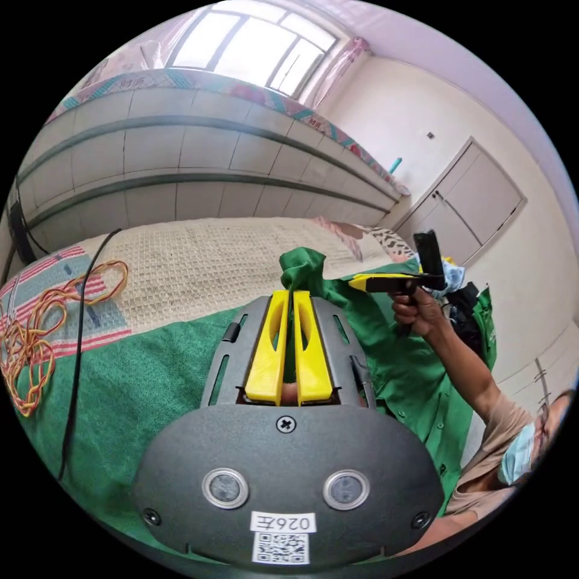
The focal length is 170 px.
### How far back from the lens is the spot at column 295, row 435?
1.7 inches

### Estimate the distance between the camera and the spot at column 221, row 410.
1.9 inches

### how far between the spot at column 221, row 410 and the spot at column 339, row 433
1.6 inches

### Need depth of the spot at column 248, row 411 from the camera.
1.9 inches

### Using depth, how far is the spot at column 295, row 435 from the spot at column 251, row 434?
0.5 inches

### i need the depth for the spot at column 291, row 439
1.6 inches

